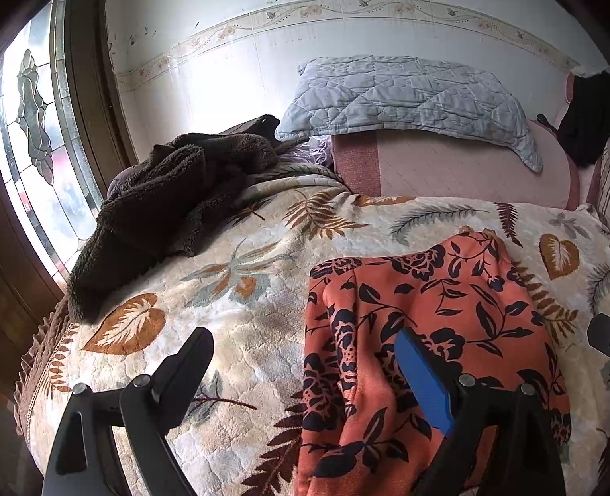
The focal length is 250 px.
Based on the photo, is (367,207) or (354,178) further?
(354,178)

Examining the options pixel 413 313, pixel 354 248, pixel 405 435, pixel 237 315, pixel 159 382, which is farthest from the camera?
pixel 354 248

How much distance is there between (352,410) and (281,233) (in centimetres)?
30.3

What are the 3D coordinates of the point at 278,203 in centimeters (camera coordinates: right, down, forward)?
(-5.3, -9.0, 48.2)

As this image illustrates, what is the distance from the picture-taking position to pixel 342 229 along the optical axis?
1.311ft

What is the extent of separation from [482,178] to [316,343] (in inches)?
21.49

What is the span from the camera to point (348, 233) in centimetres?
39.2

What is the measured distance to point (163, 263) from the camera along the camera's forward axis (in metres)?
0.386

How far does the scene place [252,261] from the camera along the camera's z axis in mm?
352

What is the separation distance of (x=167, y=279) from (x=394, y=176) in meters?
0.501

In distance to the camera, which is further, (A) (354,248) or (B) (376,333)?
(A) (354,248)

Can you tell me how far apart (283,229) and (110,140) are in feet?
2.959

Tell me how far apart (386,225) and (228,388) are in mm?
341

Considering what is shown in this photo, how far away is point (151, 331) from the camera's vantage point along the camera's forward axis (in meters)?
0.258

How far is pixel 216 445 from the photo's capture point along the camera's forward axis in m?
0.145

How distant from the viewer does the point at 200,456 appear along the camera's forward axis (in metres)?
0.135

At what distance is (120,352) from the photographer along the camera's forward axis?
0.231 metres

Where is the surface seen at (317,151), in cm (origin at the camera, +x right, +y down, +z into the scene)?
(3.3, -24.7, 59.1)

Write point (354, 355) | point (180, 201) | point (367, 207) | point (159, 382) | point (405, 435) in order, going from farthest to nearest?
1. point (367, 207)
2. point (180, 201)
3. point (354, 355)
4. point (405, 435)
5. point (159, 382)

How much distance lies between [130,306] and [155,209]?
0.554 ft

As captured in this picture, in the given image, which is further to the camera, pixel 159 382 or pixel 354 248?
pixel 354 248

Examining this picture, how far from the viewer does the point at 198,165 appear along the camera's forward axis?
41.9 centimetres

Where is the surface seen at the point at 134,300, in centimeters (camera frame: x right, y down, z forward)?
(-26.7, 7.8, 30.7)
